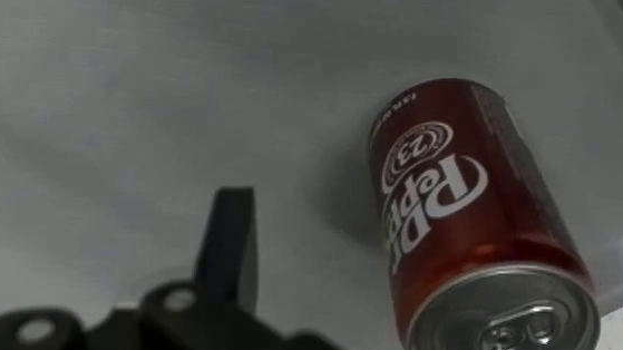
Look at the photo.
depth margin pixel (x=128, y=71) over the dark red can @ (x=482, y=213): 2.4 in
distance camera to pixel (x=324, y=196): 13.0 in
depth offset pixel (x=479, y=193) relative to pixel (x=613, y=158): -3.1 in
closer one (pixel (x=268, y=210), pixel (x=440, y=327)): pixel (x=440, y=327)
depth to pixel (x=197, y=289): 4.6 in
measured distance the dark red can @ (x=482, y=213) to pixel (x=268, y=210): 4.7 in
